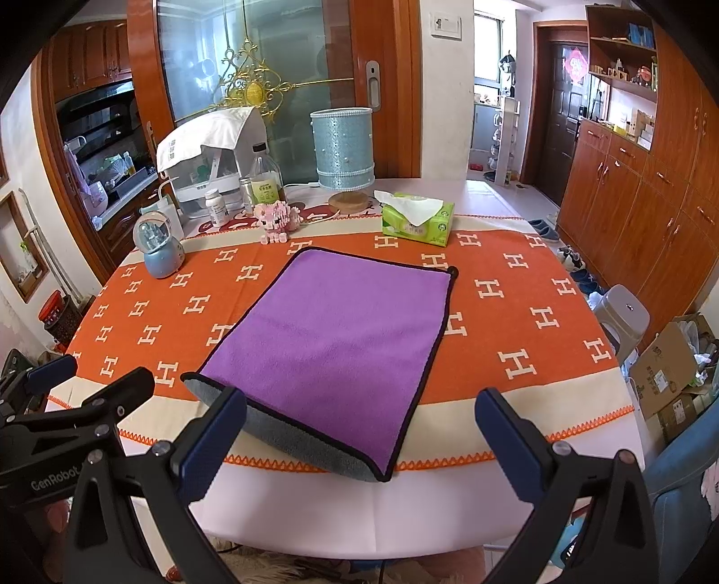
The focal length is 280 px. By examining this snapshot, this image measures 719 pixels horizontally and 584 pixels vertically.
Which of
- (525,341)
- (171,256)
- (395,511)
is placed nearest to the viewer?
(395,511)

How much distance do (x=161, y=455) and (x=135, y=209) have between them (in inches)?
78.09

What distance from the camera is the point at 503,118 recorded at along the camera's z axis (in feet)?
6.808

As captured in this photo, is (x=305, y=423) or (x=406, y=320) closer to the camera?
(x=305, y=423)

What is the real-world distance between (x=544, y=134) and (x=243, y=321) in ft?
11.551

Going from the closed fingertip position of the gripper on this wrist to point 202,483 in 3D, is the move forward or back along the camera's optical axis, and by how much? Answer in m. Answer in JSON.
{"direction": "back", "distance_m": 0.061}

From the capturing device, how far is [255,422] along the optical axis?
0.929 feet

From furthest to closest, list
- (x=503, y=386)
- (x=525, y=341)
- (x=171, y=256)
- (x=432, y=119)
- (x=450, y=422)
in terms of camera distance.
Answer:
(x=432, y=119)
(x=171, y=256)
(x=525, y=341)
(x=503, y=386)
(x=450, y=422)

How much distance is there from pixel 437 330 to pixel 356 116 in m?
0.450

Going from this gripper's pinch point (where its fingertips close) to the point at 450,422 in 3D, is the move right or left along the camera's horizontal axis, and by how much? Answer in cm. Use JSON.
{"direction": "right", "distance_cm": 10.3}

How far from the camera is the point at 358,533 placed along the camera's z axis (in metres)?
0.209

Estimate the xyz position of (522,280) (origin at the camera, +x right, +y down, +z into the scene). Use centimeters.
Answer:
(29.8, -5.2, 44.0)

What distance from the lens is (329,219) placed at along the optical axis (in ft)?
2.018

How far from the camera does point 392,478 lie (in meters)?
0.250

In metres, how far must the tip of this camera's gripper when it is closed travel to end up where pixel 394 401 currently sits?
0.198

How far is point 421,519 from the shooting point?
21.6 cm

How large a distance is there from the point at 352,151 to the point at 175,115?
684mm

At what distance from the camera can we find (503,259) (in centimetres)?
48.2

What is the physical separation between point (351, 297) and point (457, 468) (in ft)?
0.943

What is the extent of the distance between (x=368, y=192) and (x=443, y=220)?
32.0 centimetres

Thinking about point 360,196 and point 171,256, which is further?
point 360,196

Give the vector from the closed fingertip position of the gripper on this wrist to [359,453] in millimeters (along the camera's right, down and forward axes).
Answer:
(-2, 103, 111)

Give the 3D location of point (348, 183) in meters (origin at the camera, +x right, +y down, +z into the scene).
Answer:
(-0.025, -0.275, 0.560)

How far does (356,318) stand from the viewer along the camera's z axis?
398 mm

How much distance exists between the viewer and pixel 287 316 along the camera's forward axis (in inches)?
16.02

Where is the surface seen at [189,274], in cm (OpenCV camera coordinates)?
(-37.3, -7.6, 51.5)

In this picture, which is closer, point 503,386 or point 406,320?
point 503,386
